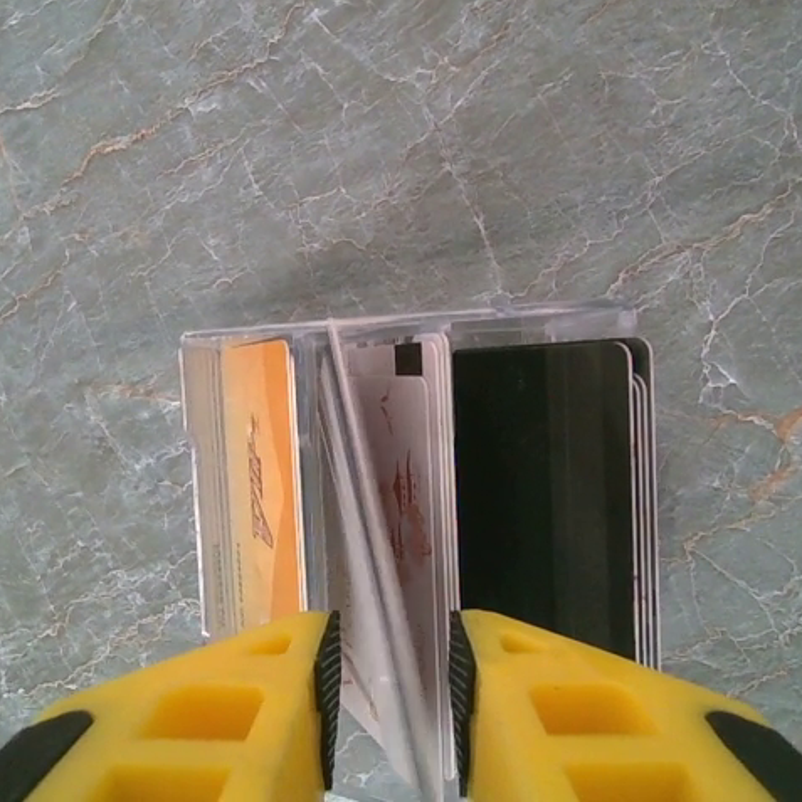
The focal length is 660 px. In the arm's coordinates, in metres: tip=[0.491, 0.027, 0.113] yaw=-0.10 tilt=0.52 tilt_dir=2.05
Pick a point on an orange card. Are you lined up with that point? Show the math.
Orange card: at (258, 369)
Spot straight below the gripper: (445, 576)
Offset right in the picture ≈ -0.052 m
Offset up in the picture ≈ 0.039 m
Picture right, in the arm's axes = (cos(yaw), sin(yaw)) = (cos(-0.10), sin(-0.10)) = (0.995, -0.100)
Picture up, in the arm's axes = (-sin(yaw), cos(yaw)) = (0.100, 0.995)
Move = offset right * picture right + offset up * picture up = -0.052 * (0.995, -0.100) + 0.039 * (0.100, 0.995) = (-0.048, 0.044) m
Goal = tip + move = (0.491, 0.027) + (-0.048, 0.044) = (0.443, 0.071) m
Distance to move = sqrt((-0.048)^2 + 0.044^2) = 0.065 m
Lined up (within 0.02 m)? 0.065 >= 0.02, so no
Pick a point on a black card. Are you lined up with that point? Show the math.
Black card: at (542, 411)
Spot straight below the gripper: (445, 576)
Offset right in the picture ≈ 0.018 m
Offset up in the picture ≈ 0.031 m
Picture right, in the arm's axes = (cos(yaw), sin(yaw)) = (cos(-0.10), sin(-0.10)) = (0.995, -0.100)
Picture up, in the arm's axes = (-sin(yaw), cos(yaw)) = (0.100, 0.995)
Move = offset right * picture right + offset up * picture up = 0.018 * (0.995, -0.100) + 0.031 * (0.100, 0.995) = (0.021, 0.029) m
Goal = tip + move = (0.491, 0.027) + (0.021, 0.029) = (0.512, 0.056) m
Distance to move = sqrt(0.021^2 + 0.029^2) = 0.036 m
Lined up (within 0.02 m)? 0.036 >= 0.02, so no
